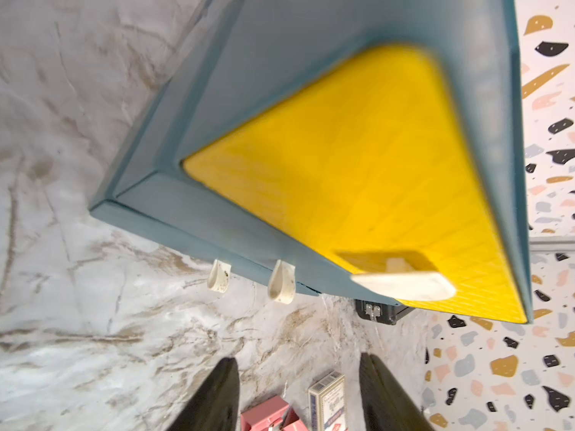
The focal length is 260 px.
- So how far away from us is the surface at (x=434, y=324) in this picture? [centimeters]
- 69.3 cm
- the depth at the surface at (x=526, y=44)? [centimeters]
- 30.3 cm
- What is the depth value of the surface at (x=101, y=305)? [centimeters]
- 18.8 cm
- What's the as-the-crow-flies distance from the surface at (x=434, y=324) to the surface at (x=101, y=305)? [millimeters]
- 777 mm
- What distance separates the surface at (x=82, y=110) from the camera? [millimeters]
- 192 mm
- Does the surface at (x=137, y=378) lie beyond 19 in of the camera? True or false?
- false
